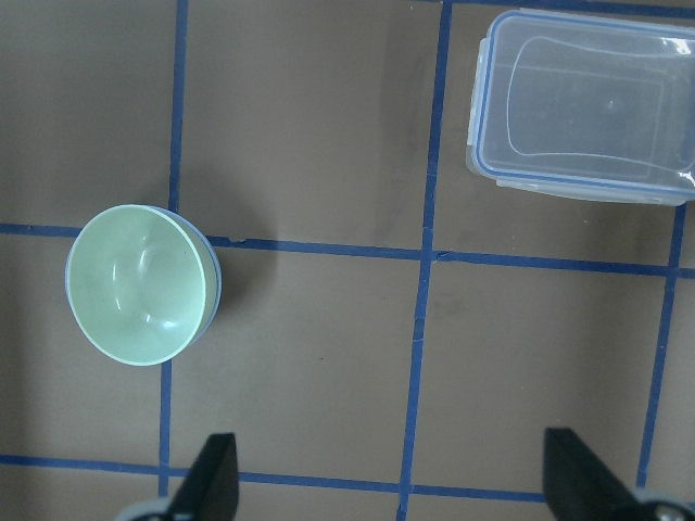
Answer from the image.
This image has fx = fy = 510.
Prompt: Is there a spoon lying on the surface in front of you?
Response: No, I don't see a spoon there.

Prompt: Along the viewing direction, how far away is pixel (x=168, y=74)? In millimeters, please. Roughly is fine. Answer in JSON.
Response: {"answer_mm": 471}

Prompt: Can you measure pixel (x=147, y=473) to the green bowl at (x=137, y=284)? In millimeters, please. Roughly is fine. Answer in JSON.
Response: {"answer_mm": 197}

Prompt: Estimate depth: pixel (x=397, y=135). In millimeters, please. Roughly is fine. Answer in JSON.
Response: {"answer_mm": 474}

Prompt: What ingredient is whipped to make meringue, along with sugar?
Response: Egg whites

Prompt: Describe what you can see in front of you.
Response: I'm looking down at a brownish surface marked with a grid of blue lines. A round bowl with a pale green inside sits on the left, and a clear plastic container with a lid is at the upper right. The dark tips of my gripper show at the bottom edge.

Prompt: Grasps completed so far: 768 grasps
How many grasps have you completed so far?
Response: 768 grasps

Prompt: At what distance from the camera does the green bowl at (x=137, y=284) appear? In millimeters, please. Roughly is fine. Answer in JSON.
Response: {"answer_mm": 485}

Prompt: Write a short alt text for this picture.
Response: A pale green bowl and a clear plastic container on a brown surface with blue grid lines, seen from above.

